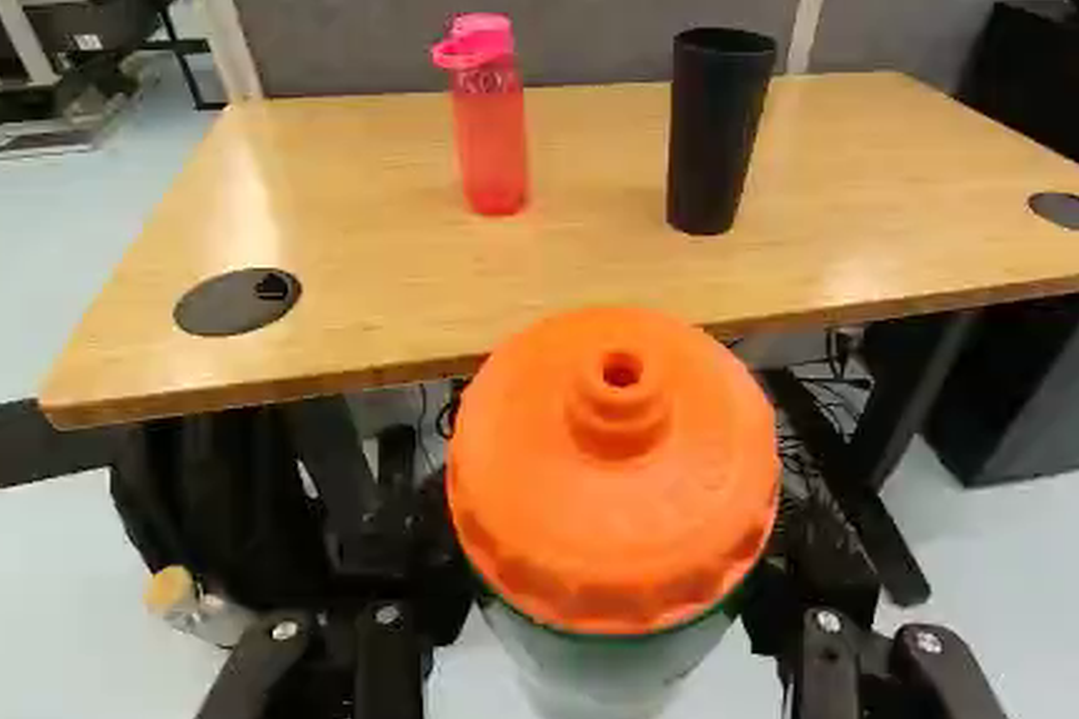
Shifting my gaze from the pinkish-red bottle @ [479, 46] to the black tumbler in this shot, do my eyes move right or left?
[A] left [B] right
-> B
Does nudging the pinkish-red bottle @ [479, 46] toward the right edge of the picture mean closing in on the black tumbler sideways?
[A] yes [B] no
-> A
